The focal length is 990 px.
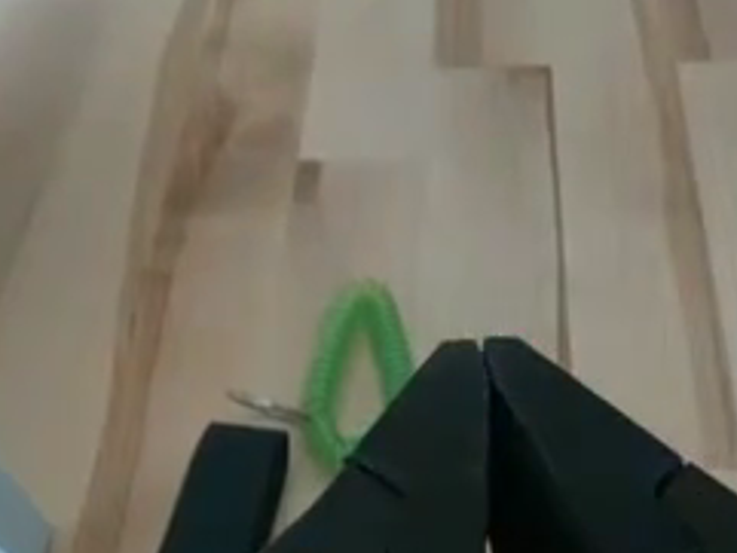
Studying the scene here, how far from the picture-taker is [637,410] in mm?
271

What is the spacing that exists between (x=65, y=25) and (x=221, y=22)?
6.5 cm

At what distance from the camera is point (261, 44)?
1.233ft

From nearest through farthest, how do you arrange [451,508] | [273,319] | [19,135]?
[451,508]
[273,319]
[19,135]

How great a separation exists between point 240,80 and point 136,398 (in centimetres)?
13.3

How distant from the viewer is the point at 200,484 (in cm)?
24.9

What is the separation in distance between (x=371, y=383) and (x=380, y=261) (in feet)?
0.142

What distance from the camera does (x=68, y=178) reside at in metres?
0.345

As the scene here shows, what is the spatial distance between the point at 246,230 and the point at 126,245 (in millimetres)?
39

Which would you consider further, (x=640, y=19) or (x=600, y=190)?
(x=640, y=19)

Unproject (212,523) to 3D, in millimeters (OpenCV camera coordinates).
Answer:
(-37, 59, 243)

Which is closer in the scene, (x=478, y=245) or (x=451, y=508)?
(x=451, y=508)

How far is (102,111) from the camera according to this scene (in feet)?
1.190

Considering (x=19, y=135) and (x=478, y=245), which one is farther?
(x=19, y=135)

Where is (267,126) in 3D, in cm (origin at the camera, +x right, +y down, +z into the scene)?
(-3.6, -5.3, 35.0)

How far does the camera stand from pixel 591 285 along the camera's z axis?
29.6 centimetres

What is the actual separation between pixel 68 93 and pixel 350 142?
113 mm

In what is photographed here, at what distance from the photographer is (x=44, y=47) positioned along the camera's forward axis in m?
0.389

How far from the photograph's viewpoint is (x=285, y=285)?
0.308 metres

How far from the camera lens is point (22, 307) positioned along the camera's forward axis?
314 millimetres

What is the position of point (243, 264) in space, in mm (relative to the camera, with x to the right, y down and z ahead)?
(-39, -4, 315)

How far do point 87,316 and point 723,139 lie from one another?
0.213m

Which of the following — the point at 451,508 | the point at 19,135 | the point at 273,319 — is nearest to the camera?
the point at 451,508
